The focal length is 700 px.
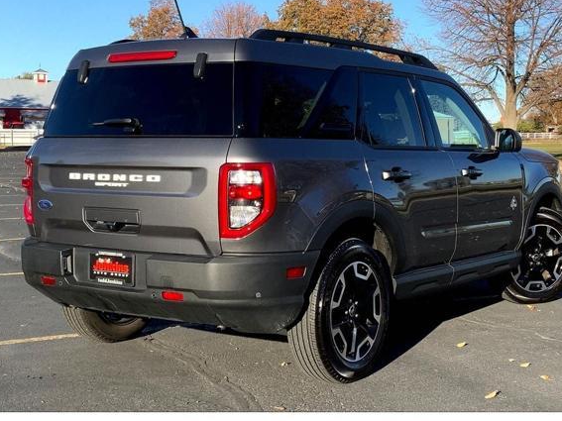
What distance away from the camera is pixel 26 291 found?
7.03 m

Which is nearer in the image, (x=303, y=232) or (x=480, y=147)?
(x=303, y=232)

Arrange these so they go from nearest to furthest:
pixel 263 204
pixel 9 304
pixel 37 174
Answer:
1. pixel 263 204
2. pixel 37 174
3. pixel 9 304

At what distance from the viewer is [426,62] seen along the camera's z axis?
563cm

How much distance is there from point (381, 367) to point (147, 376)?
153 centimetres

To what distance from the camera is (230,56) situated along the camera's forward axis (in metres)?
3.95

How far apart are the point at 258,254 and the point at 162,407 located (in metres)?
1.03

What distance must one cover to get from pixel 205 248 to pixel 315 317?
77 cm

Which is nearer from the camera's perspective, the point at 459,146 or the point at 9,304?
the point at 459,146

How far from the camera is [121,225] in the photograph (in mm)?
4043

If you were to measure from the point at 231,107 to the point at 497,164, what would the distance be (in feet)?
9.36

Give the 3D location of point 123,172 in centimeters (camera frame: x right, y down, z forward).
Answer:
(-91, -22, 403)

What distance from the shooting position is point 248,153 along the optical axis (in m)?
3.72

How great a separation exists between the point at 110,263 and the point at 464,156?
289 centimetres

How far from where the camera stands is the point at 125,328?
17.3 feet

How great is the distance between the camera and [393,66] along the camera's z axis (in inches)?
199

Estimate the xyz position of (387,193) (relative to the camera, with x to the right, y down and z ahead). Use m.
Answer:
(0.69, -0.11, 4.55)

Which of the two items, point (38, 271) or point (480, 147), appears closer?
point (38, 271)

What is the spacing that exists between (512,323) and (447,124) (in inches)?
68.9

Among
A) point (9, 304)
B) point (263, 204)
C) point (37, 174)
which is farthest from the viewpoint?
point (9, 304)

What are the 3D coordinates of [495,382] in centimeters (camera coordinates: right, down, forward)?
(133, 107, 433)

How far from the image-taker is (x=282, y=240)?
3.81 m

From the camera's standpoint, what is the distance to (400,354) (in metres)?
4.92
